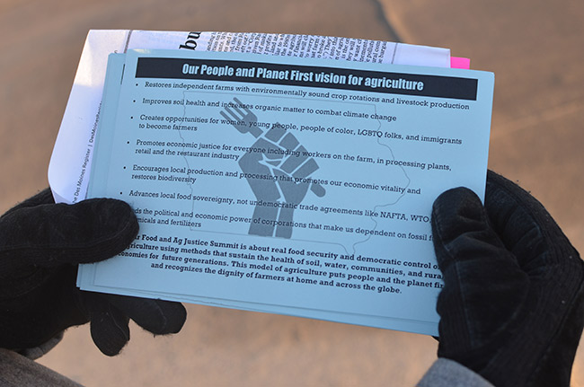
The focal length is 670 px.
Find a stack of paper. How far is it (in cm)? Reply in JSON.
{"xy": [276, 168], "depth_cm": 37.6}
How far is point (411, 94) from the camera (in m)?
0.378
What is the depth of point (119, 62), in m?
0.397
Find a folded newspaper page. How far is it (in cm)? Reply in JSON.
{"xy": [256, 43], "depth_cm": 41.6}
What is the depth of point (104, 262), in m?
0.380
